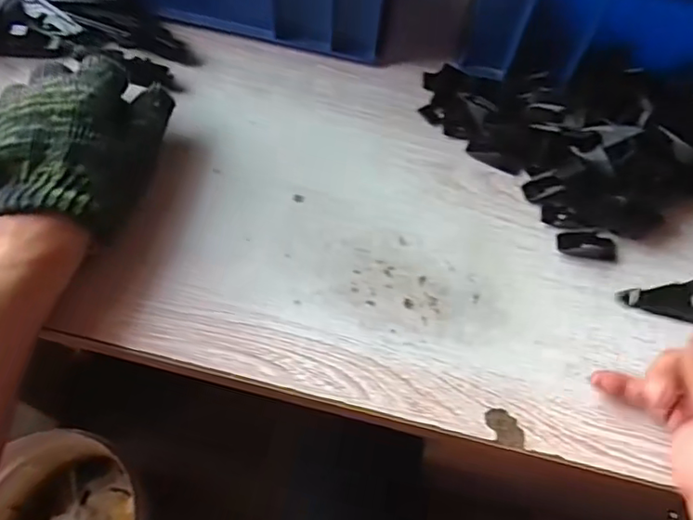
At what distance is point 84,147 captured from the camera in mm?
347

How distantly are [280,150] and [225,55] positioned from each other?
0.110 metres

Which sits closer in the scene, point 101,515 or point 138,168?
point 138,168

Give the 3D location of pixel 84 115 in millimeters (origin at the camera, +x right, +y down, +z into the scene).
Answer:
(-167, -92, 355)

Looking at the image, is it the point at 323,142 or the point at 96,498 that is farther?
the point at 96,498

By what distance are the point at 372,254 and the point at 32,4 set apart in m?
0.361

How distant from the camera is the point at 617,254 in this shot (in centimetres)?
40.2

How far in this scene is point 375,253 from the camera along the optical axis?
395 mm

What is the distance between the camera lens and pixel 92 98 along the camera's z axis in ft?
1.190

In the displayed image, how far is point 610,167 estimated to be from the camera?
0.400 metres

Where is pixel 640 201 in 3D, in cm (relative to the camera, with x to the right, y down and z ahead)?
(21.5, -4.3, 40.6)

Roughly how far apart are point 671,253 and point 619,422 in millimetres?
142

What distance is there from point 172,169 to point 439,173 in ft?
0.661

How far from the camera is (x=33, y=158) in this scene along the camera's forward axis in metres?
0.339

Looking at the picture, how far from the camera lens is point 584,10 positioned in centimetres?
40.4

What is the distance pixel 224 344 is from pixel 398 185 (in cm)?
17.4

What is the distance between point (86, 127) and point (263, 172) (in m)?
0.124

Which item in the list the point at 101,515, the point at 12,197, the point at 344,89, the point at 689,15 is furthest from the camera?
the point at 101,515

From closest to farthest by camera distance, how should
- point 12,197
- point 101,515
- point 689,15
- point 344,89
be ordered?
point 12,197
point 689,15
point 344,89
point 101,515

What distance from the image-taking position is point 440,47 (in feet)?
1.713

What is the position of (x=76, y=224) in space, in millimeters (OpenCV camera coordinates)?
(-164, -22, 338)

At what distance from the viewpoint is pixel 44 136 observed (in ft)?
1.133

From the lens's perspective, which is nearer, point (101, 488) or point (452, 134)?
point (452, 134)
